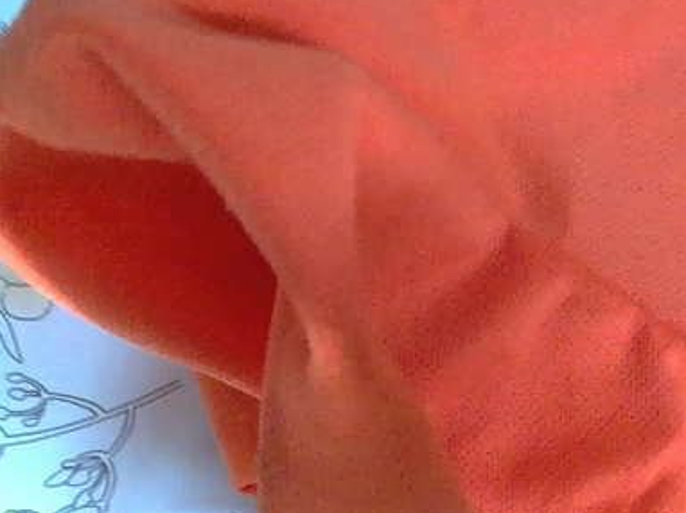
Input: Would point <351, 481> be farther from the viewpoint than point <568, 434>? (yes/no)
Output: No.
Input: Report the depth value at point <609, 282>.
Output: 152 mm.
Input: Can you tell how far point <171, 400> is from the camera?
Output: 155 mm.
Input: Estimate depth: point <555, 295>.
Output: 148 mm.
Input: What is the distance between the camera and point <552, 343>?
Output: 147 mm.
Input: Not the pixel distance, the real one: how far is point <552, 343> from point <609, 282>?
Output: 20 mm.
